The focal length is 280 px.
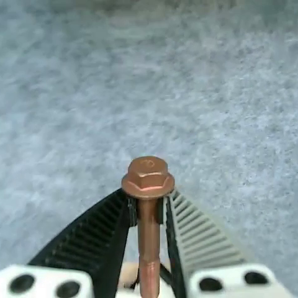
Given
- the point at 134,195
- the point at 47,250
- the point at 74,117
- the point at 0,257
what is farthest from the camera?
the point at 0,257

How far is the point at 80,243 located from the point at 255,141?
0.10 m

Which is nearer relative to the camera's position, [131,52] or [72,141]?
[131,52]

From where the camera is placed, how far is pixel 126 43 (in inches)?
4.62

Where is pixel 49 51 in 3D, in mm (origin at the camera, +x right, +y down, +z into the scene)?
(-42, -42, 120)

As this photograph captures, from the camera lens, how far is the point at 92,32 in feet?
0.38

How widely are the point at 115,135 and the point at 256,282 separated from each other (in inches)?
3.59

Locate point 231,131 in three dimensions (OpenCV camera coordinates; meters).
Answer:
(0.040, -0.009, 0.138)

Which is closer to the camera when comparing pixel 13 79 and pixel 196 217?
pixel 196 217

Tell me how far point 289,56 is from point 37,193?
14.6 cm

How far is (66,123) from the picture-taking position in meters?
0.14

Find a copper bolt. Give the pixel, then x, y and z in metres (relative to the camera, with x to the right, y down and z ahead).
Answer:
(147, 186), at (0.000, 0.015, 0.107)

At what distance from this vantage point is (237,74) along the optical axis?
0.12m

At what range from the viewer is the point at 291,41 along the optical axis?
11.5cm

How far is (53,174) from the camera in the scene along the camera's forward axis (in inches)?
6.15

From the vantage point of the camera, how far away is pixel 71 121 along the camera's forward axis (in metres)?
0.14

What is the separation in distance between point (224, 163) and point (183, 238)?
6.8cm

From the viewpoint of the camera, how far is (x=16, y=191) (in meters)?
0.16
